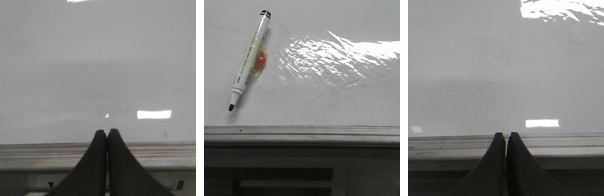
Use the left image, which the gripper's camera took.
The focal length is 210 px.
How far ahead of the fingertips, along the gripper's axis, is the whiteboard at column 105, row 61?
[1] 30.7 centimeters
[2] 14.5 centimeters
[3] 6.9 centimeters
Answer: [3]
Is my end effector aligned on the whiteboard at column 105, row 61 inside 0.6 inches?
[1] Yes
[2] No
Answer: [2]
